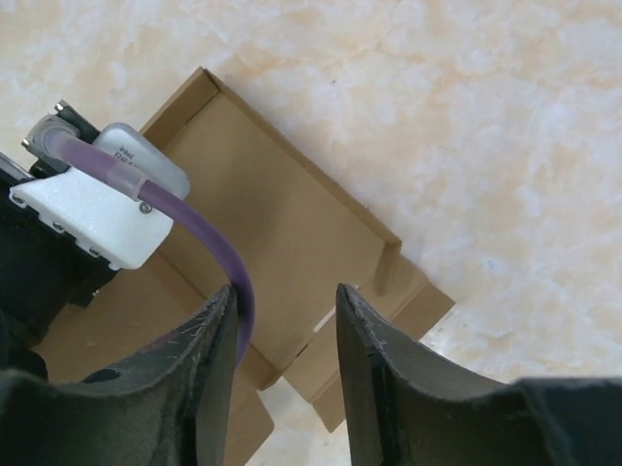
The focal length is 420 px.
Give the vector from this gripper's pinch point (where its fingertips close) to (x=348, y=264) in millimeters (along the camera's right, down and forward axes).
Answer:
(36, 3, 177)

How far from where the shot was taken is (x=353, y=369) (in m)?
0.117

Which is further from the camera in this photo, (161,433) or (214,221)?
(214,221)

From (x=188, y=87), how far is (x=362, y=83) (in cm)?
13.7

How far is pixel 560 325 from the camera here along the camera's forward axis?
0.311m

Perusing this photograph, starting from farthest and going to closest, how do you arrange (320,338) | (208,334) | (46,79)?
(46,79) > (320,338) > (208,334)

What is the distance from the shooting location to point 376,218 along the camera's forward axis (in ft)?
1.074

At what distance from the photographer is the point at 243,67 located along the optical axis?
0.346 m

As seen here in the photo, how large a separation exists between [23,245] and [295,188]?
191 millimetres

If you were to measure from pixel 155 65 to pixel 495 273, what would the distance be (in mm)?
322

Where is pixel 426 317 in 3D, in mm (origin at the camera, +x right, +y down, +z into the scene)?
(86, 64, 318)

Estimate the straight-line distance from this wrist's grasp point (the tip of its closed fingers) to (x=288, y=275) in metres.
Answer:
0.179

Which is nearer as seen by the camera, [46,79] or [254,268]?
[254,268]

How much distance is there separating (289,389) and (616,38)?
37.2 centimetres

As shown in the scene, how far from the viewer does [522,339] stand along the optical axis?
1.023 ft

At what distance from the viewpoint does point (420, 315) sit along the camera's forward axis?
31.8cm

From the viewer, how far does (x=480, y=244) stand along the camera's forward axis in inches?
12.62

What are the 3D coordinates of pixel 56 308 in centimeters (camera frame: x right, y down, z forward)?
(-12.7, 3.8, 20.6)

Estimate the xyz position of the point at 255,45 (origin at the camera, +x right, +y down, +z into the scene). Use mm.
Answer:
(-47, -156, 348)

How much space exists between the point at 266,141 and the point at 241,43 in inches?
3.45

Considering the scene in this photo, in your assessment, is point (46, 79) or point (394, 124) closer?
point (394, 124)

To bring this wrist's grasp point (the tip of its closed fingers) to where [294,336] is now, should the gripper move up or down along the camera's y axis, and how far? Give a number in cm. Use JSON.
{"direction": "down", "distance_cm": 5.8}

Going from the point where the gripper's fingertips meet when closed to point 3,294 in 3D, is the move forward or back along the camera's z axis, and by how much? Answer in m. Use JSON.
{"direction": "forward", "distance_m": 0.032}

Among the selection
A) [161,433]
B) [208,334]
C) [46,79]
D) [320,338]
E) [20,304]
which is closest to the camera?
[161,433]

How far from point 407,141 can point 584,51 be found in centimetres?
15.4

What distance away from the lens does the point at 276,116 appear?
341 millimetres

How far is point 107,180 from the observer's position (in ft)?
0.478
